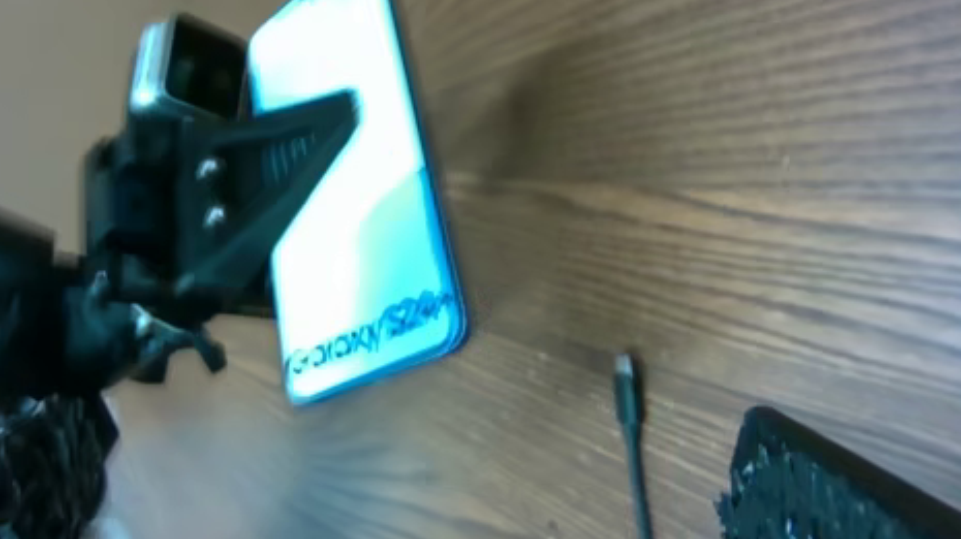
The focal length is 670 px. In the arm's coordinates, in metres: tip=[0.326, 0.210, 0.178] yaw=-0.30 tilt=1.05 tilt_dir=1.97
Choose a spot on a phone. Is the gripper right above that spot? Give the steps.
Phone: at (368, 292)
Where the gripper would land: (862, 419)
Error right in the image ≈ -0.092 m
Error up in the image ≈ 0.037 m
Image right, in the arm's axes = (cos(yaw), sin(yaw)) = (cos(-0.30), sin(-0.30)) = (0.955, -0.296)
Image up, in the arm's axes = (-sin(yaw), cos(yaw)) = (0.296, 0.955)
Move = error right × image right + error up × image up = -0.092 × (0.955, -0.296) + 0.037 × (0.296, 0.955) = (-0.077, 0.063) m
Target = tip + move = (0.326, 0.210) + (-0.077, 0.063) = (0.249, 0.273) m
Distance to move = √((-0.077)² + 0.063²) = 0.099 m
Lined up (within 0.02 m)? 0.099 ≥ 0.02, so no
